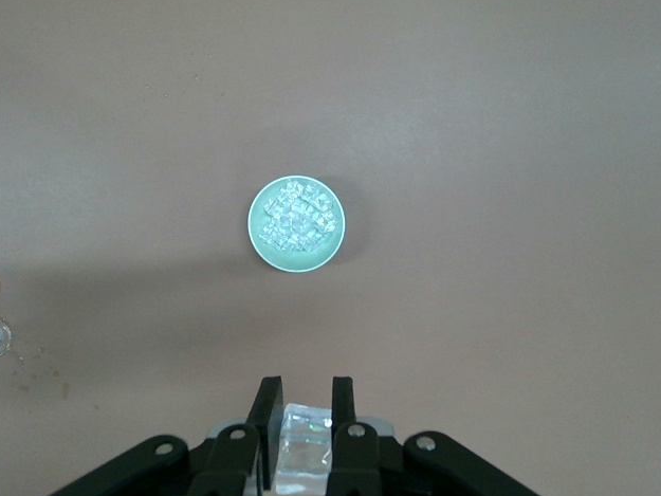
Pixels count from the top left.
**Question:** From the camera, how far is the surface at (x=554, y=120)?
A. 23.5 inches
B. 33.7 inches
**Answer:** A

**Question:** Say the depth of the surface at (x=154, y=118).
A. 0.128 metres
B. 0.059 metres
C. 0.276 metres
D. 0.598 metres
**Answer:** D

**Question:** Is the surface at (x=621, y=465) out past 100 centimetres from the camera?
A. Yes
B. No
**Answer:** B

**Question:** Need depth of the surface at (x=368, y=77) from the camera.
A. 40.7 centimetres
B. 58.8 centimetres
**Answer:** B

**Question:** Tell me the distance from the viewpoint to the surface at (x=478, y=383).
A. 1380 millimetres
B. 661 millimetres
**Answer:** B

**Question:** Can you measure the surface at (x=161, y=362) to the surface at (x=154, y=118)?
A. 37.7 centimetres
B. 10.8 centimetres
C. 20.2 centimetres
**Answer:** A

